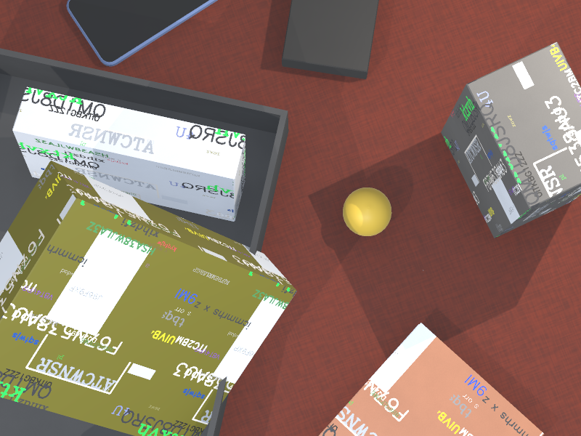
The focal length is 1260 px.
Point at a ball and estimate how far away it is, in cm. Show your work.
Pixel: (367, 211)
Edges: (343, 211), (391, 211)
Apparent size = 391 - 343 = 48 px
Real size ~ 3.9 cm
Depth = focal length * real size / apparent size = 1260 * 3.9 / 48 = 102.4 cm
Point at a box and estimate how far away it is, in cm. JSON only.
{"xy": [519, 139], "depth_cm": 89.2}
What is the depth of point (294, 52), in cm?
104.4
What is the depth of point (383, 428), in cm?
100.4
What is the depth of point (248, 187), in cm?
105.0
